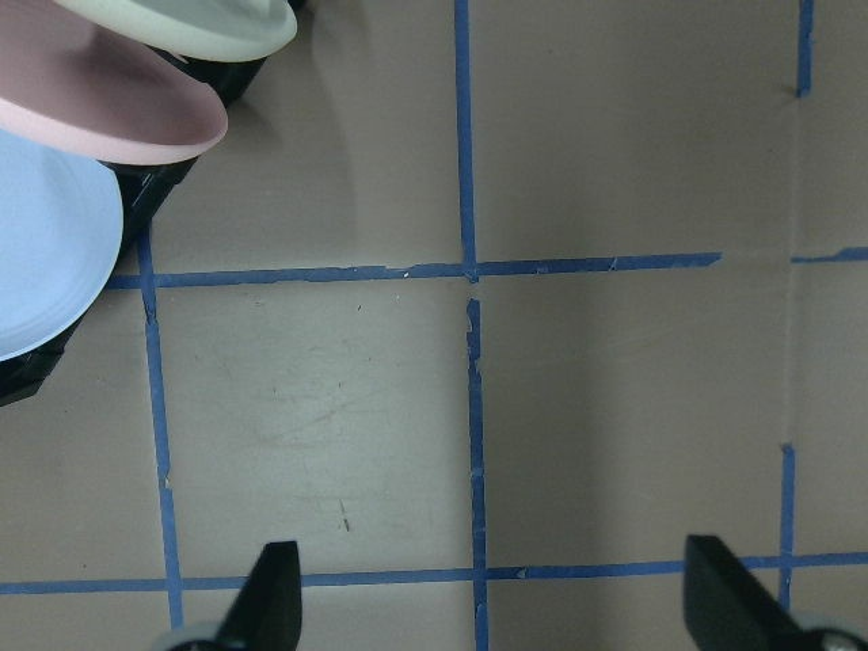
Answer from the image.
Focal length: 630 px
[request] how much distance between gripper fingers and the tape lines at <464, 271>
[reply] 32 centimetres.
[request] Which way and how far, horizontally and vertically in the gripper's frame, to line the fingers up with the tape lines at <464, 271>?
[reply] Right: 1 centimetre; up: 6 centimetres.
